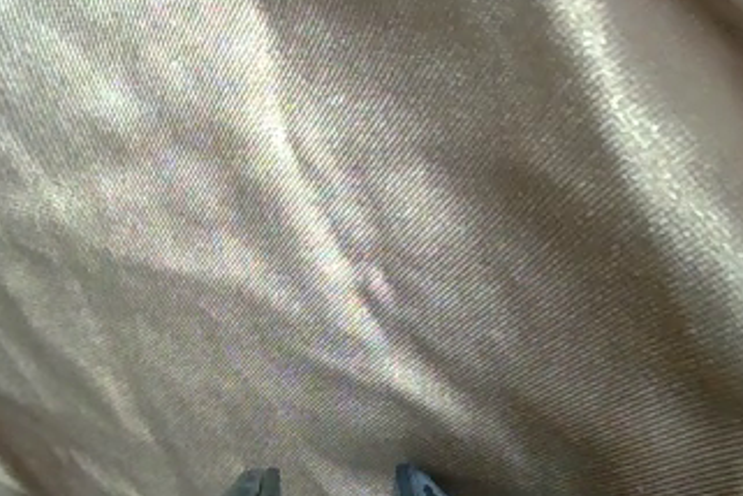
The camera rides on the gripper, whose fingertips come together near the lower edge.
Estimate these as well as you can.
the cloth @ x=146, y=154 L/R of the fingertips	Left
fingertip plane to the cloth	1.3 inches
